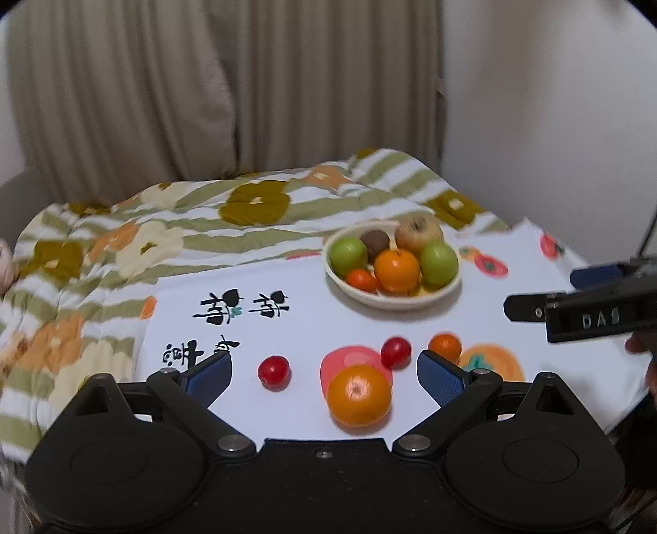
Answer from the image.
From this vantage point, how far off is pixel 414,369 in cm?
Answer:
31.1 centimetres
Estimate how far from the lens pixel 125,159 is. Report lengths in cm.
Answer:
114.3 centimetres
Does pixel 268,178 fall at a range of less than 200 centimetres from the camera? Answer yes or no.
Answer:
yes
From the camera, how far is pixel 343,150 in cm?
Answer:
140.0 centimetres
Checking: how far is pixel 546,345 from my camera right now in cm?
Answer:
31.3 centimetres
